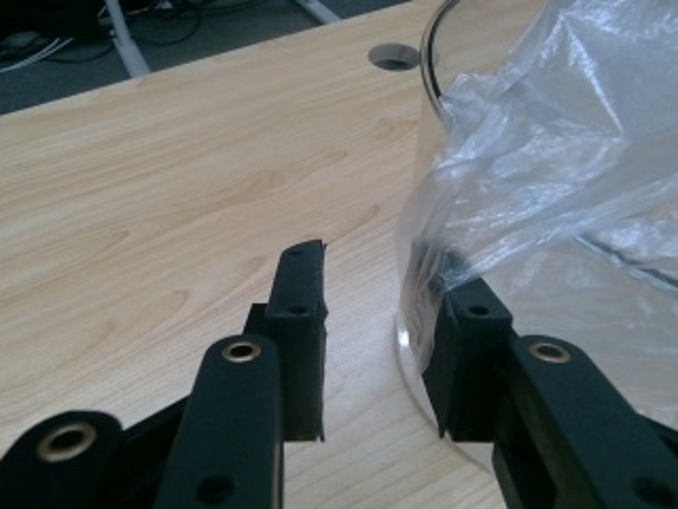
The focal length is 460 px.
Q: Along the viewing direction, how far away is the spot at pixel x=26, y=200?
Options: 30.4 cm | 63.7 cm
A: 30.4 cm
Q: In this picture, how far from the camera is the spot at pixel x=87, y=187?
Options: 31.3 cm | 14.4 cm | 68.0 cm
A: 31.3 cm
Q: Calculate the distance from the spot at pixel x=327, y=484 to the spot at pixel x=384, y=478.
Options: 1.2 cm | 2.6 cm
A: 2.6 cm
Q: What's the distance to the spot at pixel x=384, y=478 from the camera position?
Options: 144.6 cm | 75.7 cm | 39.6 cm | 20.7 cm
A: 20.7 cm
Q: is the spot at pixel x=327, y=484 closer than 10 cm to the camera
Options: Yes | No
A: No
